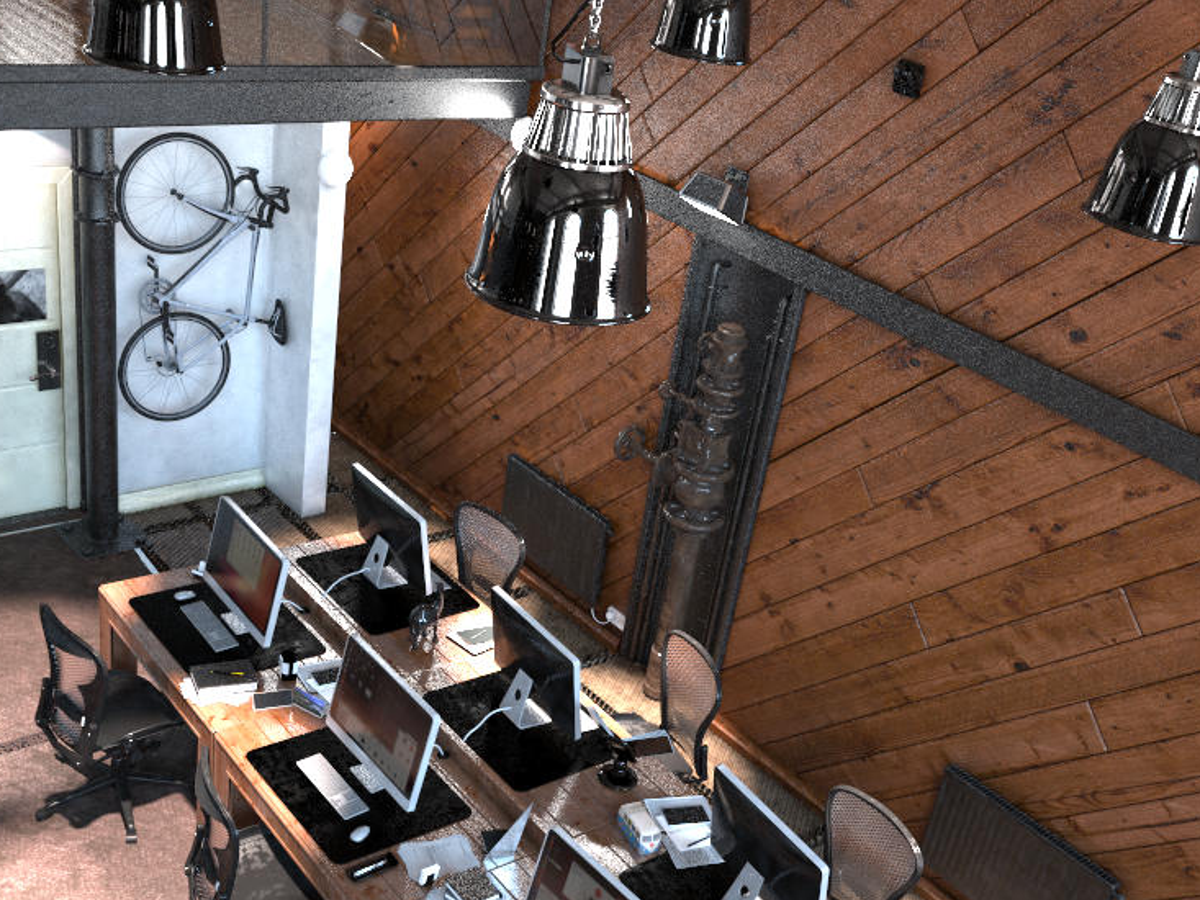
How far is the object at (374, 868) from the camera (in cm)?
599.6
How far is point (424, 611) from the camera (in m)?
7.385
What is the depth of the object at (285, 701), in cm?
682.9
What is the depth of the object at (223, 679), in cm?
687.5
